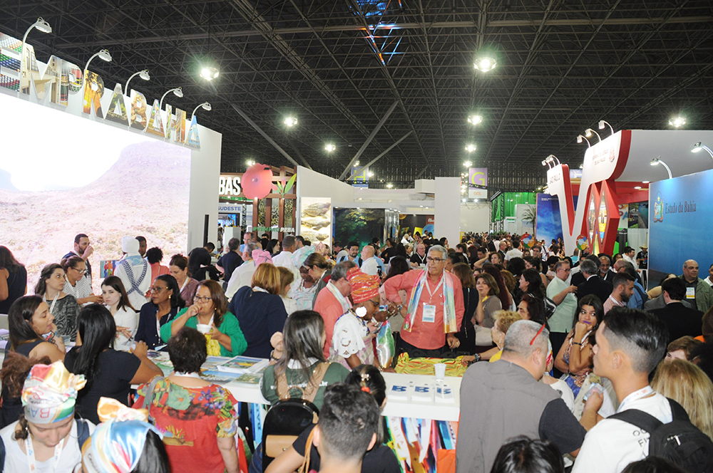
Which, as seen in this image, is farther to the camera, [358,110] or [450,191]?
[358,110]

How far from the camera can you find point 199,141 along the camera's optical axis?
9.17 metres

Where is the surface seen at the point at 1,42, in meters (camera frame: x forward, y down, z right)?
(5.06, -2.01, -3.67)

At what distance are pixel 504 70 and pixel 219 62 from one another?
841 centimetres

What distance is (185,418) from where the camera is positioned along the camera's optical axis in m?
1.99

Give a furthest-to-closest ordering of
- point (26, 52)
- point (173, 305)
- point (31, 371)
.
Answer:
point (26, 52) → point (173, 305) → point (31, 371)

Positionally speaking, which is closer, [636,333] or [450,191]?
[636,333]

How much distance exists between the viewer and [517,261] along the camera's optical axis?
6.00m

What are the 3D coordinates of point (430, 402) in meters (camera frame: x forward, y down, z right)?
(2.47, 0.84, 0.37)

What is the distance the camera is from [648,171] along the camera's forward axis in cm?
1030

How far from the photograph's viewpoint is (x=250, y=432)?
279 cm

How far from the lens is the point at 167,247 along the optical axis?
842 centimetres

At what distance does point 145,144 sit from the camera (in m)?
7.56

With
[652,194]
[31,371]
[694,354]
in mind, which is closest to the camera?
[31,371]

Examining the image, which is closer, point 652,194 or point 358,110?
point 652,194

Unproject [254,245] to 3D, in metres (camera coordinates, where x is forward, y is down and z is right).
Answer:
(6.32, 0.12, -1.32)

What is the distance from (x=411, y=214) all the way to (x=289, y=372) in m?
12.9

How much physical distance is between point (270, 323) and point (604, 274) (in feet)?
16.9

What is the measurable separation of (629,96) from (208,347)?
16.7m

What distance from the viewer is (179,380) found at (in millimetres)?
2059

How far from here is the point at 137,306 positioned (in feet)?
15.8

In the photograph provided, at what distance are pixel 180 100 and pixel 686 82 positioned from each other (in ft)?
56.2

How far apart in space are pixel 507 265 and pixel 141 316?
184 inches
